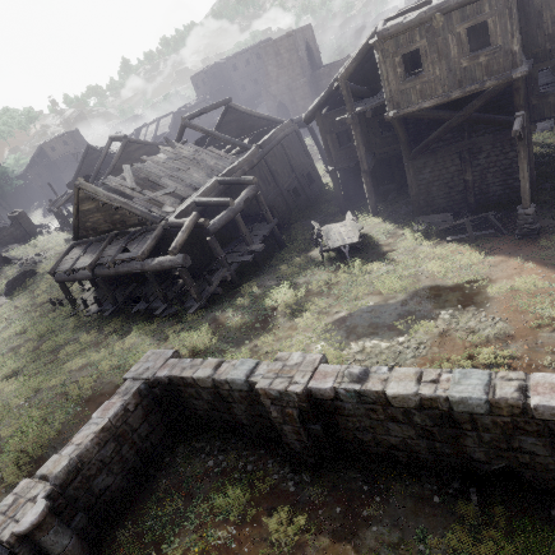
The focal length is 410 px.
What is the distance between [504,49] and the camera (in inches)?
613

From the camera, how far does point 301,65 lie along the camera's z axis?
46873 mm

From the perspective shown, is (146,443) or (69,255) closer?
(146,443)

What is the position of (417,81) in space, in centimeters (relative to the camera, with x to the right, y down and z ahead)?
(559, -774, 1700)

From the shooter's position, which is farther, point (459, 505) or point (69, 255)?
point (69, 255)

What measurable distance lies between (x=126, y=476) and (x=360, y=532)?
252 inches

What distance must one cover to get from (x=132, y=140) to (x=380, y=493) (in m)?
35.5

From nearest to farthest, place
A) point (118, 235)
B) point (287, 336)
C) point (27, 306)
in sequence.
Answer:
point (287, 336) < point (118, 235) < point (27, 306)

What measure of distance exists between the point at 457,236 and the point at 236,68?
5223cm

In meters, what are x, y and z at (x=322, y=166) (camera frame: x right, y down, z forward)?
(4.04, -9.88, 37.91)

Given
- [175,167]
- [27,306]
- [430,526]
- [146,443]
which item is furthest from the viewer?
[27,306]

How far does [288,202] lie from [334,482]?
856 inches

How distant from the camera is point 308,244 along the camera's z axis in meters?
22.6

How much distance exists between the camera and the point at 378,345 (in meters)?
13.3

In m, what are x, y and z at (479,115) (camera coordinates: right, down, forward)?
(8.57, -6.81, 18.05)

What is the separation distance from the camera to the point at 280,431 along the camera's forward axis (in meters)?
9.43

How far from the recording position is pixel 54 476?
30.0 feet

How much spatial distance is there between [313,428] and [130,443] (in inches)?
209

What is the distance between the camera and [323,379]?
8.70m

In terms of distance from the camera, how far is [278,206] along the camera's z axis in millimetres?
27721

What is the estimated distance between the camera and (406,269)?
1735 centimetres

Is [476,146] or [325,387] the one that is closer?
[325,387]

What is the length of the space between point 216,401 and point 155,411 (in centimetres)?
214
